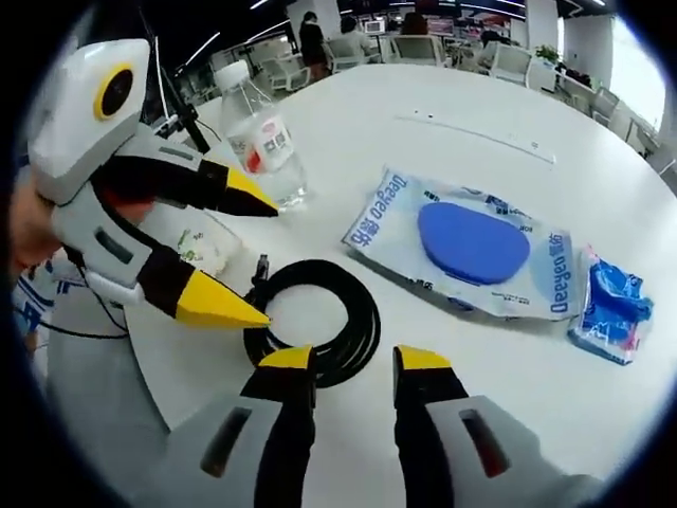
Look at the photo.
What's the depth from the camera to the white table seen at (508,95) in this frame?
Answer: I'd estimate 403 mm.
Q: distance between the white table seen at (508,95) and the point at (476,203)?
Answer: Around 539 mm.
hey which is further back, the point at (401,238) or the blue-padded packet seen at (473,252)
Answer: The point at (401,238) is deeper.
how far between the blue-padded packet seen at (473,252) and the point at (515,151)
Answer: approx 229 mm
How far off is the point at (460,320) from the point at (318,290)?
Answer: Straight line: 119 mm.
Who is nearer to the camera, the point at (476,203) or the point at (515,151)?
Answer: Should be the point at (476,203).
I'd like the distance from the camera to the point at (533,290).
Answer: Its depth is about 131 mm.
